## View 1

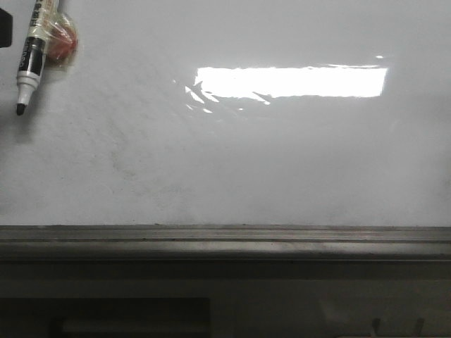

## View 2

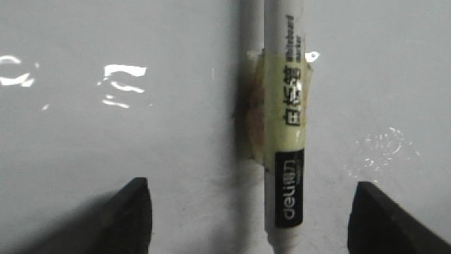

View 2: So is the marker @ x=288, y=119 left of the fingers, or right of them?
right

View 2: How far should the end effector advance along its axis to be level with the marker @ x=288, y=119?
approx. 2.3 cm

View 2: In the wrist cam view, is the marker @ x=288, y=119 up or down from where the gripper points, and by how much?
1.8 cm up

